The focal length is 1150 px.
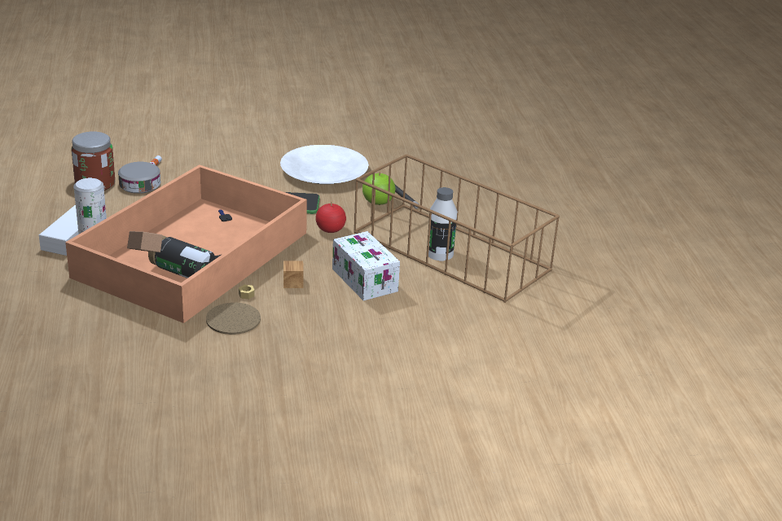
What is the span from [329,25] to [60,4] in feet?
2.58

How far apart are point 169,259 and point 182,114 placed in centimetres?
74.0

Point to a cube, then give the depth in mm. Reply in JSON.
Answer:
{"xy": [293, 274], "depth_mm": 2076}

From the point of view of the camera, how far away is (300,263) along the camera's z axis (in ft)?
6.88

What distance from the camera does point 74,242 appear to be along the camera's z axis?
204.3 cm

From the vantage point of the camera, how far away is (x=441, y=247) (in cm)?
218.4

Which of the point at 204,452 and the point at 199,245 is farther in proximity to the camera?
the point at 199,245

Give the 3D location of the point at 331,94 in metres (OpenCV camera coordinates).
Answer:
(-0.149, -0.414, 2.870)

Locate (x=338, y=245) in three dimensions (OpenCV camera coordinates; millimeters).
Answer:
(-96, -27, 2104)

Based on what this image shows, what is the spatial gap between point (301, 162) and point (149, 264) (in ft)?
1.68

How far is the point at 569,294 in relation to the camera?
6.948ft

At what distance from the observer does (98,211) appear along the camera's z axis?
2120mm

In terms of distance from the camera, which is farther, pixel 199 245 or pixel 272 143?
pixel 272 143

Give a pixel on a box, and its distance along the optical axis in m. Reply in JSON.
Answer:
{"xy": [366, 265], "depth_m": 2.043}

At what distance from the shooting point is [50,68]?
2922 millimetres

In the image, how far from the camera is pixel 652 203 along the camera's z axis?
96.21 inches

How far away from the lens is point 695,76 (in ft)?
10.14

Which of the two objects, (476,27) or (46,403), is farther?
(476,27)

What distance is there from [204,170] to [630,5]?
1.80 m
